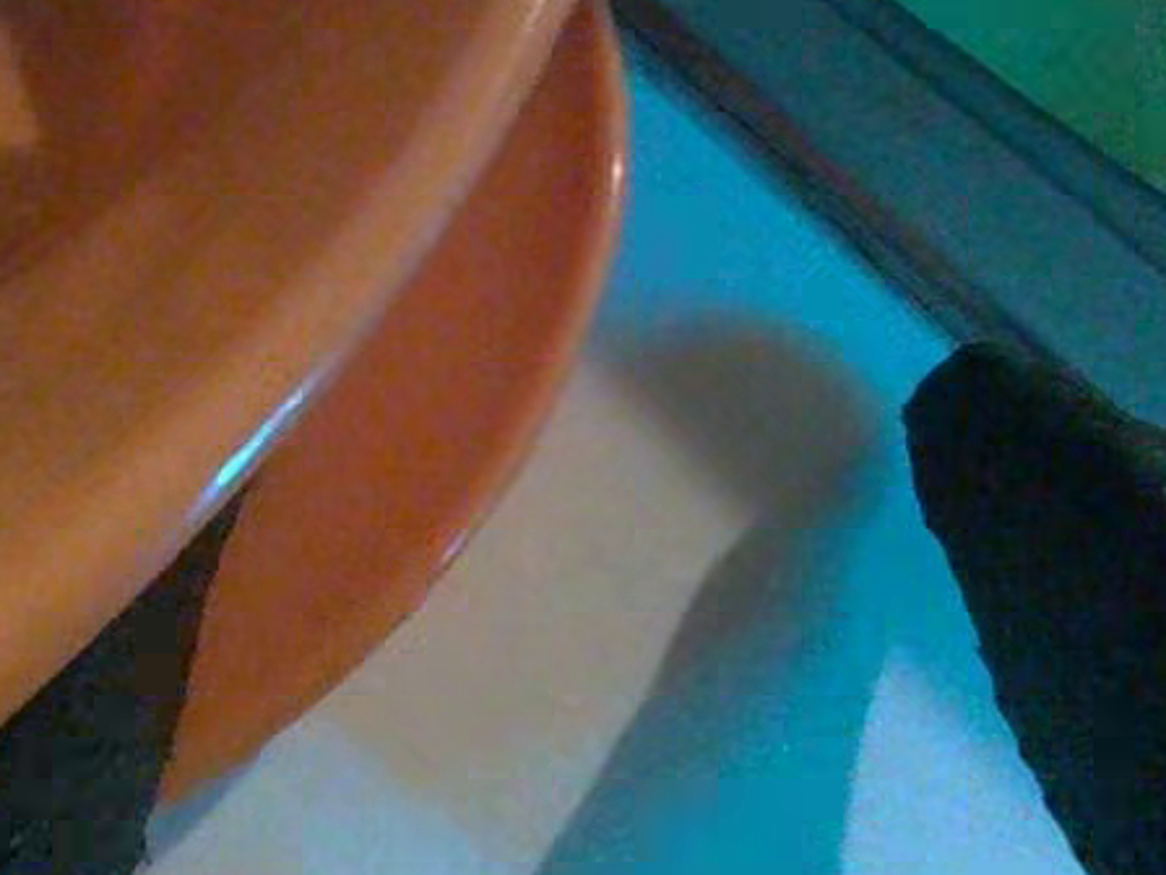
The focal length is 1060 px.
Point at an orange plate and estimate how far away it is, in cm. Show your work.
Pixel: (303, 587)
Edge pixels: (169, 797), (624, 124)
Size in the image = √((624 - 169)² + (797 - 124)²) = 812 px
True size ≈ 6.8 cm
Distance = focal length · true size / size in the image = 1060 · 6.8 / 812 = 8.9 cm
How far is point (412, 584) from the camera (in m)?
0.09
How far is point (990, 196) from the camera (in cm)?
12.2
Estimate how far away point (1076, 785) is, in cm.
7.5
